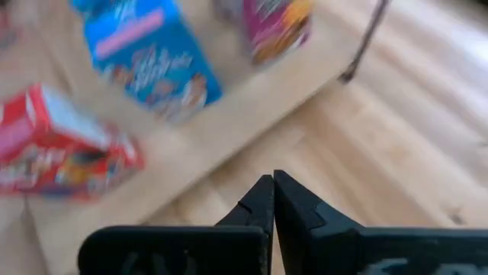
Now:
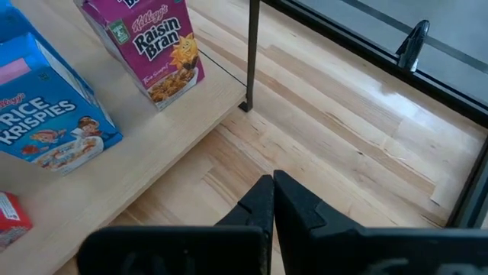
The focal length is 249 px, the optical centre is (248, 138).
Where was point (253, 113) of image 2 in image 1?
[354, 84]
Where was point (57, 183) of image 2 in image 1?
[164, 132]
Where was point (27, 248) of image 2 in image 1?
[140, 184]
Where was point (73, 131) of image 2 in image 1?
[185, 85]
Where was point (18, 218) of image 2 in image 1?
[135, 160]
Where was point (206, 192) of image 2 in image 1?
[295, 161]
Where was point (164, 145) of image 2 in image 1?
[261, 108]
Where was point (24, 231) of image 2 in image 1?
[138, 170]
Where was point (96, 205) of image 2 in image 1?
[196, 157]
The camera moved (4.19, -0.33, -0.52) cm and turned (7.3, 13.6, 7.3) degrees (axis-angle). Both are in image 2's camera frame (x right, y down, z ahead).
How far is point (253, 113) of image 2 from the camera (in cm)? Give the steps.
Match in image 1: (354, 84)
Lens distortion: small
With the camera's turn undone = (354, 84) rotated by (-7.3, -13.6, -7.3) degrees = (283, 111)
Disparity in x = 283 - 253 = 30 px
Pixels from centre = 283 - 248 = 35 px
Depth = (focal length * move right - pixels from centre * move ahead) / disparity = (249 * 4.19 - 35 * (-0.52)) / 30 = (1043.31 - (-18.2)) / 30 = 1061.51 / 30 = 35.4 cm
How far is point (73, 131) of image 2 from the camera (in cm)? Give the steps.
Match in image 1: (185, 85)
Lens distortion: small
With the camera's turn undone = (185, 85) rotated by (-7.3, -13.6, -7.3) degrees = (114, 127)
Disparity in x = 114 - 73 = 41 px
Pixels from centre = 114 - 248 = -134 px
Depth = (focal length * move right - pixels from centre * move ahead) / disparity = (249 * 4.19 - (-134) * (-0.52)) / 41 = (1043.31 - 69.68) / 41 = 973.63 / 41 = 23.7 cm
